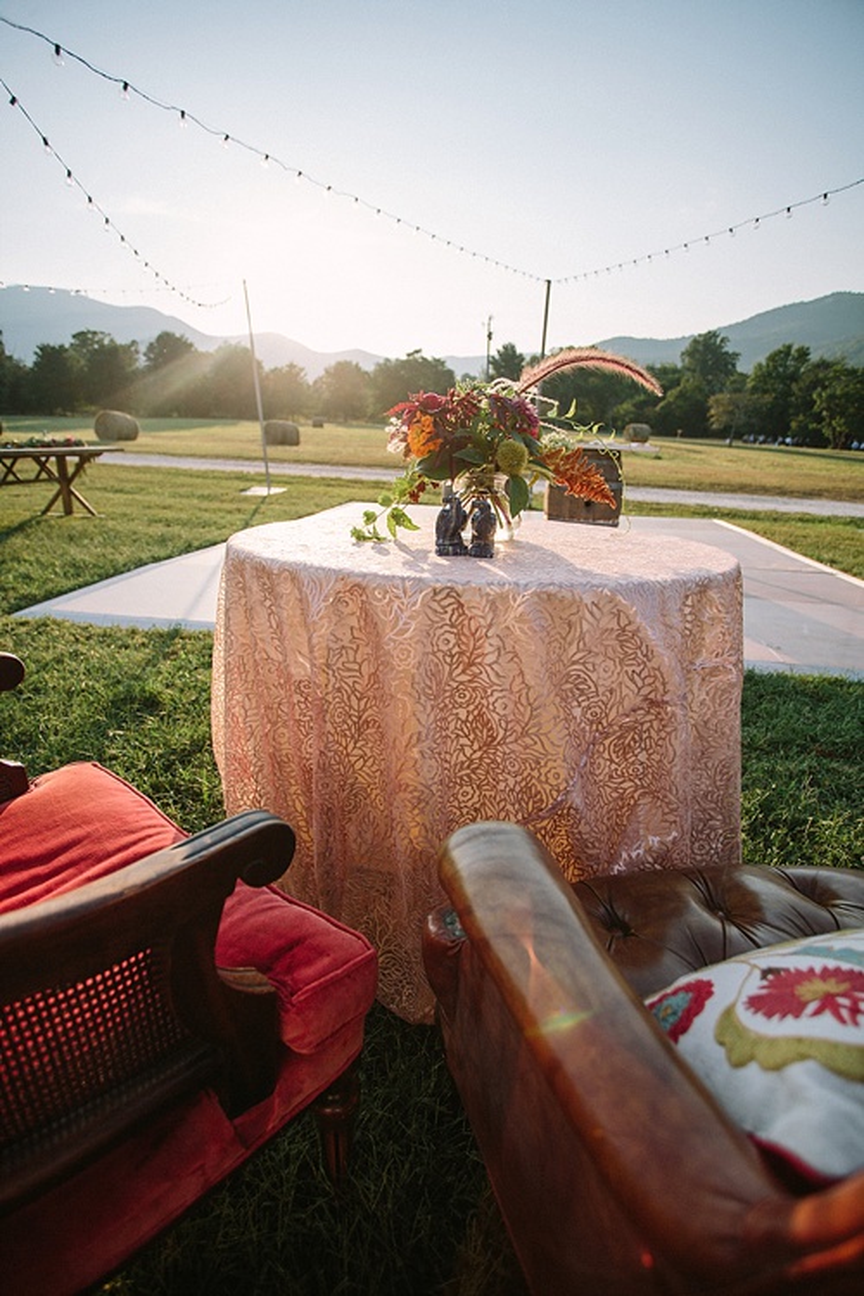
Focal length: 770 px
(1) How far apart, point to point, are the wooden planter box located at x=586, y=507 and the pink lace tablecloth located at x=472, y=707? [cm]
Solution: Roughly 91.1 cm in a straight line.
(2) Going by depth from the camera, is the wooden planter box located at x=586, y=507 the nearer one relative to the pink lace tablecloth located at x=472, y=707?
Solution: Nope
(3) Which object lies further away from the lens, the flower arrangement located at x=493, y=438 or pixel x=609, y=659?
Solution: I'd go with the flower arrangement located at x=493, y=438.
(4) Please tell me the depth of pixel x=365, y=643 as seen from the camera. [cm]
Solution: It's 114.2 cm away.
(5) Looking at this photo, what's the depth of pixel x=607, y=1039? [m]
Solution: 0.589 m or so.
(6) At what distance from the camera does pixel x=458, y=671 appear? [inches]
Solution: Roughly 43.6 in from the viewpoint.
